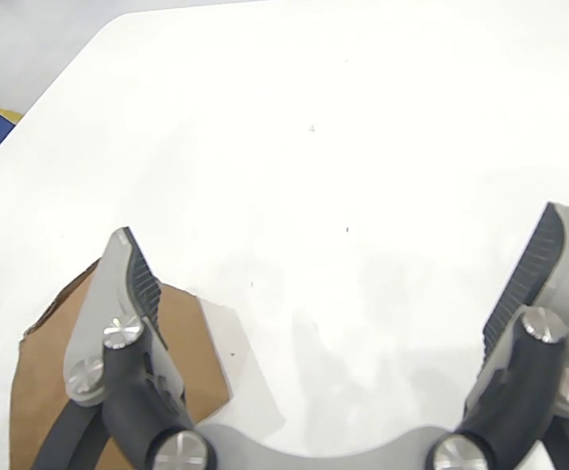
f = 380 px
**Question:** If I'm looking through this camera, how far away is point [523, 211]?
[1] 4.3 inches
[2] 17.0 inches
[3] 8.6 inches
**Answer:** 3

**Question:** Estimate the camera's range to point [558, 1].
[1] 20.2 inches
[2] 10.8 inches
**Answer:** 2

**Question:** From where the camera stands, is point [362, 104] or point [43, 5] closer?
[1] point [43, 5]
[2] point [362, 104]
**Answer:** 2

